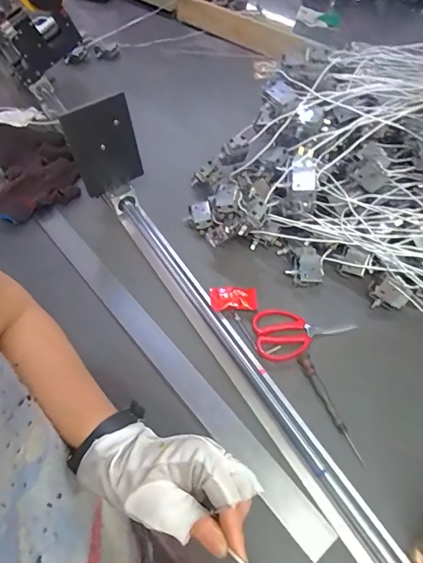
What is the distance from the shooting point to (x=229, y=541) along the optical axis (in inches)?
11.14

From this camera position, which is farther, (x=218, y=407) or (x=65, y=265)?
(x=65, y=265)

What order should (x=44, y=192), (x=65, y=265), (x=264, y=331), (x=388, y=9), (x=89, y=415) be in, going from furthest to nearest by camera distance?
(x=388, y=9), (x=44, y=192), (x=65, y=265), (x=264, y=331), (x=89, y=415)

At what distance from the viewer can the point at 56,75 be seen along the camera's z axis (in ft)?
3.216

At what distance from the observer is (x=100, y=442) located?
325mm

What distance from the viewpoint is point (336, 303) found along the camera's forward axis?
0.597 m

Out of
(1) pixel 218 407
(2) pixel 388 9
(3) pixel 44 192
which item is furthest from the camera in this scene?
(2) pixel 388 9

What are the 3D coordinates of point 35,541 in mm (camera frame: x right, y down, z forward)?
(-124, 184, 290)

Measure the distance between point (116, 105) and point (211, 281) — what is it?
29.0 cm

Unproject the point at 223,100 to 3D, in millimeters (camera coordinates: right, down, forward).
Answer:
(29, -420, 952)

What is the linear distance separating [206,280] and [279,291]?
0.113 m

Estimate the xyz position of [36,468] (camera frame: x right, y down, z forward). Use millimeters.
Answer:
(-130, 140, 307)

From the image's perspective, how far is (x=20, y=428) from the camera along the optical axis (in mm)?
289

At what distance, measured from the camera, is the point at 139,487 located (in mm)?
297

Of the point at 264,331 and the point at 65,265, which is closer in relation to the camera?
the point at 264,331

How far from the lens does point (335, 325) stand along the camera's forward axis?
577 mm

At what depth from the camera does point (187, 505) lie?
29.5cm

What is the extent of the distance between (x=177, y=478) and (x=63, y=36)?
0.920 m

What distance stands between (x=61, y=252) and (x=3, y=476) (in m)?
0.459

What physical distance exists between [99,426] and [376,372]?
368 mm

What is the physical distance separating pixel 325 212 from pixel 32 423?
48.4 centimetres

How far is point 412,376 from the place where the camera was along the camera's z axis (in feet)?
1.775

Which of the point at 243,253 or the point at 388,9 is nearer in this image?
the point at 243,253
